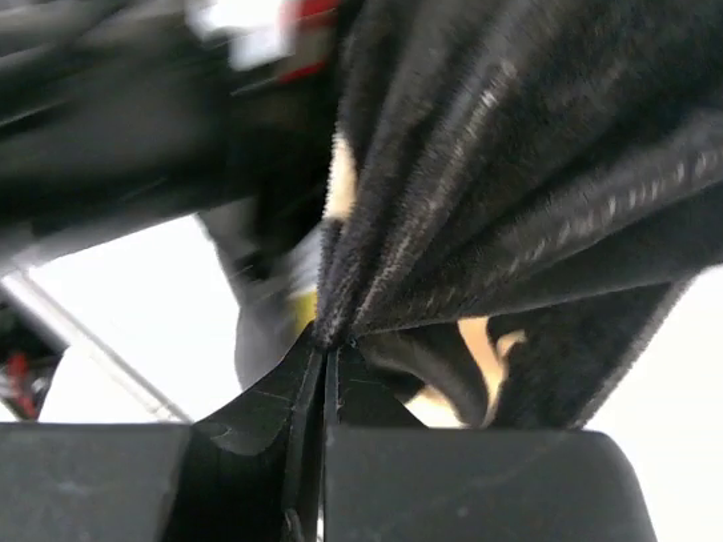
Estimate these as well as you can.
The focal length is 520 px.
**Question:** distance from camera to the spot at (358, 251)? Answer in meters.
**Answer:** I'd estimate 0.118 meters.

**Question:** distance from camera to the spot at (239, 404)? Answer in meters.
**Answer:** I'd estimate 0.089 meters.

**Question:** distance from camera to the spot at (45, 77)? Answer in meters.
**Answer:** I'd estimate 0.116 meters.

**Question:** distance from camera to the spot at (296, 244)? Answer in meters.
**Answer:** I'd estimate 0.184 meters.

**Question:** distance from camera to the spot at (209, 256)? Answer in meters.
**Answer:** I'd estimate 0.404 meters.

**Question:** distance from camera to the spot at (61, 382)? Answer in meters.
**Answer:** I'd estimate 0.487 meters.

